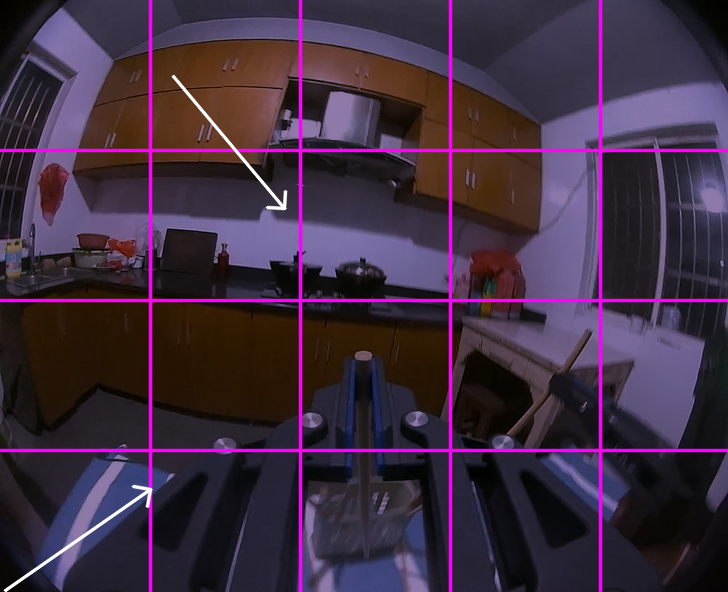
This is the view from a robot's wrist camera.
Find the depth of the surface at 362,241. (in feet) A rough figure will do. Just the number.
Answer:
6
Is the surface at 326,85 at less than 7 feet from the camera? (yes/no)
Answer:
yes
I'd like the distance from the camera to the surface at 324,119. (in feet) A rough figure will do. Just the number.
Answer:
5
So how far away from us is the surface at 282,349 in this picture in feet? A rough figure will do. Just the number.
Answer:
5
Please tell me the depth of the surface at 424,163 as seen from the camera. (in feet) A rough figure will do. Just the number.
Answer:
5
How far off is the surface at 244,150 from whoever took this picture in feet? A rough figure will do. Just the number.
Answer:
4
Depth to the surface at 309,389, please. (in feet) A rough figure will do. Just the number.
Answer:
5
